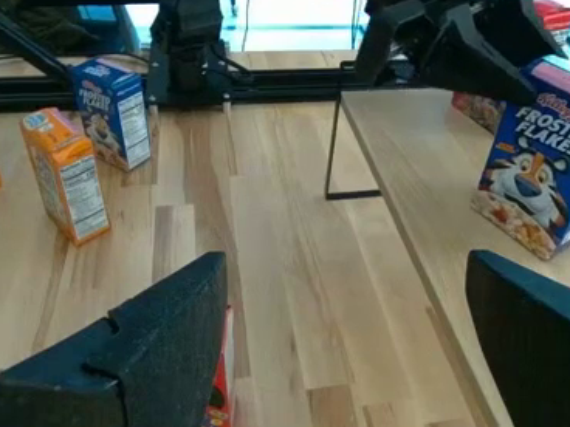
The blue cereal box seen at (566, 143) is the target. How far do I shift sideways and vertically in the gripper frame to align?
To center the blue cereal box seen at (566, 143) on the tool axis, the gripper moves 6.2 inches right and 1.3 inches down.
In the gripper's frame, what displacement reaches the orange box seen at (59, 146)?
The fingertips will meet the orange box seen at (59, 146) after a gripper-frame move of 9.5 inches left, 2.9 inches down and 13.8 inches forward.
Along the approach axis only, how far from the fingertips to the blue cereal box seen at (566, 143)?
The blue cereal box seen at (566, 143) is 8.6 inches ahead.
